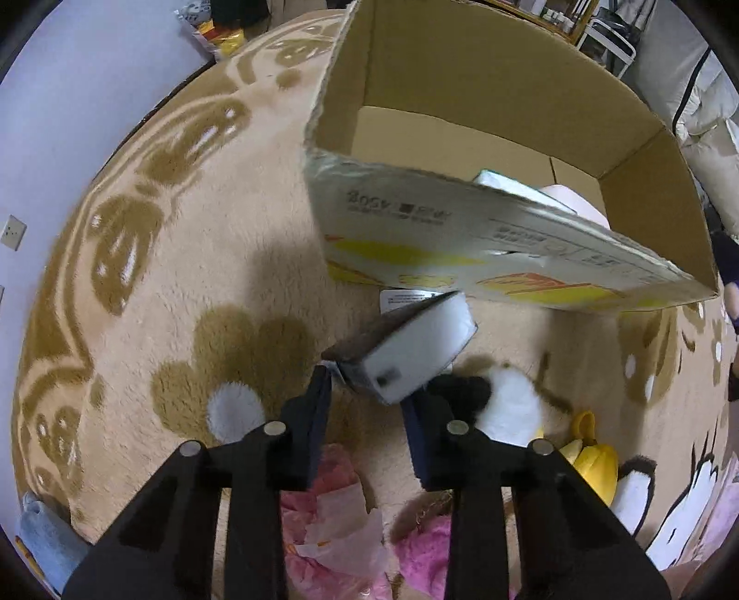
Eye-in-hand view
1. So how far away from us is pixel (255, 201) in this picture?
about 166 mm
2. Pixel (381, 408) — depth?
about 144 mm
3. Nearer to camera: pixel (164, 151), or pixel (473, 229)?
pixel (473, 229)
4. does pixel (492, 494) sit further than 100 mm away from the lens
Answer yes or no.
no
